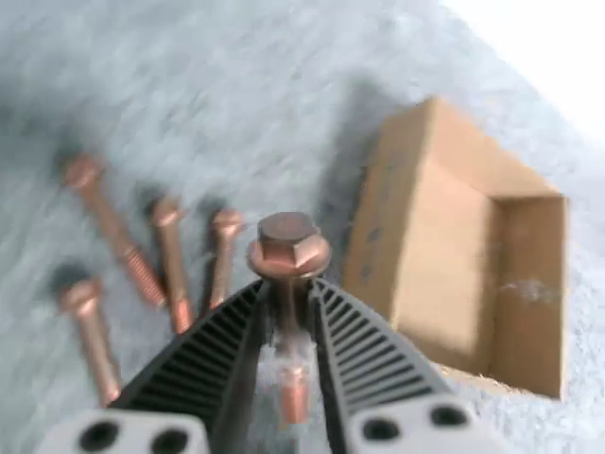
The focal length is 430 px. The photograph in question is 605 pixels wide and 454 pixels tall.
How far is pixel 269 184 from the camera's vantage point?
25.4 cm

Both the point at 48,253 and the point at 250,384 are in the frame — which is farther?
the point at 48,253

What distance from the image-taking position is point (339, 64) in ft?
1.01

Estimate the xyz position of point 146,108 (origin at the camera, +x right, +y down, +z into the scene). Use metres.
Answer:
(-0.081, -0.061, 0.222)

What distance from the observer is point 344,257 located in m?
0.27

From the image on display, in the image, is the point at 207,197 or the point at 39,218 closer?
the point at 39,218

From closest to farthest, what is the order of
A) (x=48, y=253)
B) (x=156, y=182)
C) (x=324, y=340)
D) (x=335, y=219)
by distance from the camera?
(x=324, y=340) → (x=48, y=253) → (x=156, y=182) → (x=335, y=219)

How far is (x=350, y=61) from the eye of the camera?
0.31 metres

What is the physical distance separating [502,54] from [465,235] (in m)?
0.20

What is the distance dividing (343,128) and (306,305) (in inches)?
8.11

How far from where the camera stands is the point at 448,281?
1.036 ft

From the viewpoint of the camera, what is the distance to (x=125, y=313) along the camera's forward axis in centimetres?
19.6

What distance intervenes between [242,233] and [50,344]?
0.339ft

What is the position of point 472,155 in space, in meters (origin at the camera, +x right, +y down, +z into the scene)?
(0.123, -0.050, 0.311)

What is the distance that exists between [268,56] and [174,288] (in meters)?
0.16

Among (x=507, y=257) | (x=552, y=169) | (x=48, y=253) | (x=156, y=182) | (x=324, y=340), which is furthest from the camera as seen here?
(x=552, y=169)

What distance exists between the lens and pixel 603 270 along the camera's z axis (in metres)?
0.46

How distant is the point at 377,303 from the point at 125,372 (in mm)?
125

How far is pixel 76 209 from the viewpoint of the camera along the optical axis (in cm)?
19.4

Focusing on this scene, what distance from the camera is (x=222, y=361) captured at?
94 mm

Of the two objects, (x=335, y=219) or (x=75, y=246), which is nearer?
(x=75, y=246)

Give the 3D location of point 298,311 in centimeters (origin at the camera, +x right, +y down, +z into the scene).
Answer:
(-0.1, 2.3, 11.4)

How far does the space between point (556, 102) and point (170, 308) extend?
17.66 inches
